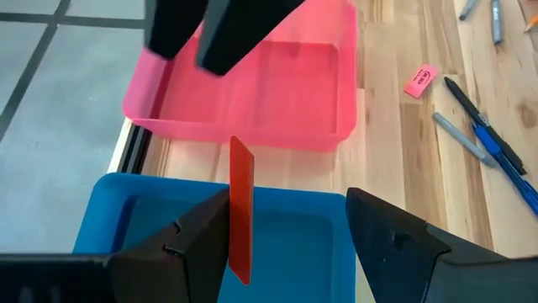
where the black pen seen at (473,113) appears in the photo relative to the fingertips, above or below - above
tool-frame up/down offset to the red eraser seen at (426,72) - up by 34 mm
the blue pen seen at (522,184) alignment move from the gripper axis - right by 268 mm, down by 79 mm
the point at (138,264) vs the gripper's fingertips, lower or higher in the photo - lower
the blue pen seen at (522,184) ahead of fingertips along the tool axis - 174 mm
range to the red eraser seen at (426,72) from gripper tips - 342 mm
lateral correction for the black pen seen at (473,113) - right by 239 mm
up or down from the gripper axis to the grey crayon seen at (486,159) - down
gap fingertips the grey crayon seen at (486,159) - 316 mm
